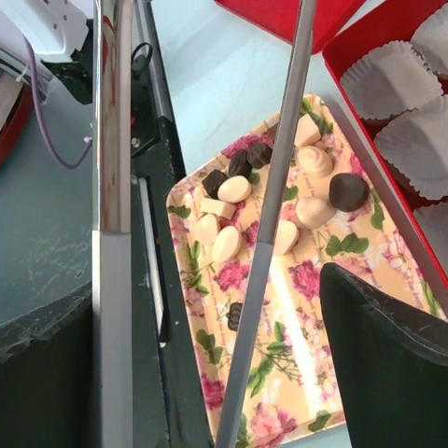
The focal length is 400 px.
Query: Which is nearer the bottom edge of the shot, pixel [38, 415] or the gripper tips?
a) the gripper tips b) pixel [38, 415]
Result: b)
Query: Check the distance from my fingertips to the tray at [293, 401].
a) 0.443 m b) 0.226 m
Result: b)
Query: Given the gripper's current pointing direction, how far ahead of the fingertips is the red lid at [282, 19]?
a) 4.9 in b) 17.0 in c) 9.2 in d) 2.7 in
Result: b)
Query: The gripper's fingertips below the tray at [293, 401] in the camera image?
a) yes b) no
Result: b)
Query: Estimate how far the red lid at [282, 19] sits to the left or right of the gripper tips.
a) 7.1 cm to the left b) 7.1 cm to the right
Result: b)
